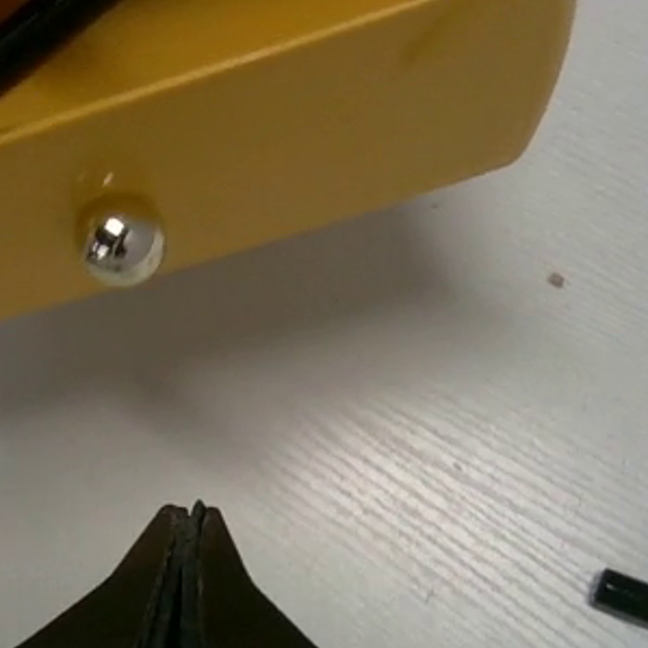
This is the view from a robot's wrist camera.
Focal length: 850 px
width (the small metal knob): 2cm
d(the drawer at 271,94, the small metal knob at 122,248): 5cm
